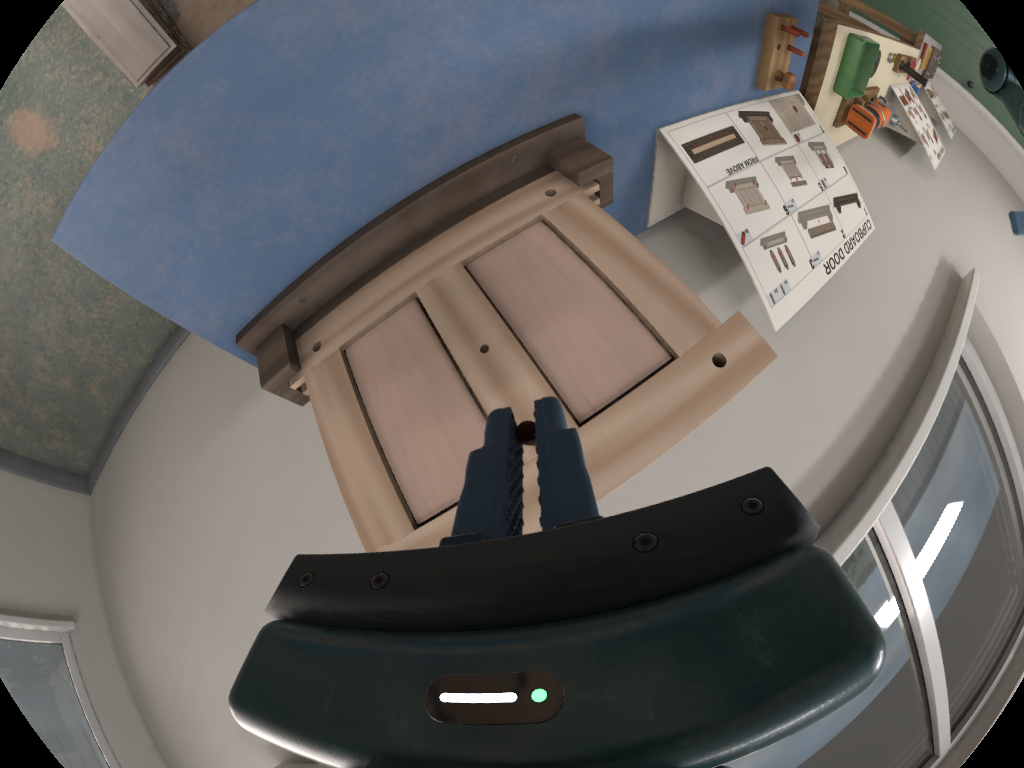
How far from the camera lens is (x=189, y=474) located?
607 millimetres

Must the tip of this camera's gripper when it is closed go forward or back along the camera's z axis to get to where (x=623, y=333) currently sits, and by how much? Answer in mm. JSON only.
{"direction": "forward", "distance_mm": 87}

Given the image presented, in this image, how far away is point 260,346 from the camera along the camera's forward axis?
0.958ft

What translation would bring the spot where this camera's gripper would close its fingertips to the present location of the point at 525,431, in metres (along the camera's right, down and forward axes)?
(-0.002, 0.002, -0.013)

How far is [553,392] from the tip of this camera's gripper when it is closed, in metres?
0.084

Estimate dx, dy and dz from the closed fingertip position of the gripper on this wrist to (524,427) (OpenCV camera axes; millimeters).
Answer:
(-2, 1, -12)

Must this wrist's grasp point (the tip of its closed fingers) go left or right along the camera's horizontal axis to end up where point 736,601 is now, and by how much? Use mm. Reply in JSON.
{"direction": "right", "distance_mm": 24}

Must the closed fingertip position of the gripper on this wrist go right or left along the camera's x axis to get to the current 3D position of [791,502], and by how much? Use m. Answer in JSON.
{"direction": "right", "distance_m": 0.042}

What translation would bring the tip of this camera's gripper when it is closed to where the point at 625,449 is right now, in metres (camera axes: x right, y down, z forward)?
(0.063, 0.024, 0.058)

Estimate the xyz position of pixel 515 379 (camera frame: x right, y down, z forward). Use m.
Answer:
(0.002, -0.003, 0.241)

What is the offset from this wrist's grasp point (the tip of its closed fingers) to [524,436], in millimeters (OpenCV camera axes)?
(-2, 4, -13)

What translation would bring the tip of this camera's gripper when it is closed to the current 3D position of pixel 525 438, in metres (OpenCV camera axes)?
(-0.002, 0.005, -0.013)

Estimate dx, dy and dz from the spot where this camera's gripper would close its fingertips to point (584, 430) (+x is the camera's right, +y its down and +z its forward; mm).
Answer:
(39, 13, 67)

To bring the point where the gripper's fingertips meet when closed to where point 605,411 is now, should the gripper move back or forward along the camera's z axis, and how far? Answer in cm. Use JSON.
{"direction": "forward", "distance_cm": 6.8}

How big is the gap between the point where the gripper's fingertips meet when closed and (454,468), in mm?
101

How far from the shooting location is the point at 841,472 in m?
0.348

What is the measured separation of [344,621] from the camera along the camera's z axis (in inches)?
1.99
